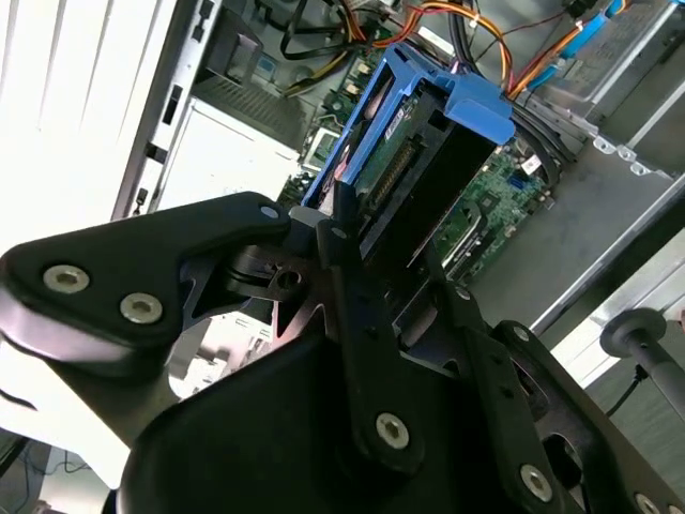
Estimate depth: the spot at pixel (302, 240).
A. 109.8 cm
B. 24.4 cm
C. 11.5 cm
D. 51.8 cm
C. 11.5 cm
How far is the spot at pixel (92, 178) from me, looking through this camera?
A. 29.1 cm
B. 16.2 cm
A. 29.1 cm
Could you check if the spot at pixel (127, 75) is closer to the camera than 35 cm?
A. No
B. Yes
B. Yes
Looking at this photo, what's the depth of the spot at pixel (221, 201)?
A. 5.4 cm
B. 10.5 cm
B. 10.5 cm
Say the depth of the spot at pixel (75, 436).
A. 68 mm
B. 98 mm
A. 68 mm
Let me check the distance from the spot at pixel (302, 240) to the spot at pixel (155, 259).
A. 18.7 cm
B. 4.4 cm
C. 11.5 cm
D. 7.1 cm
B. 4.4 cm
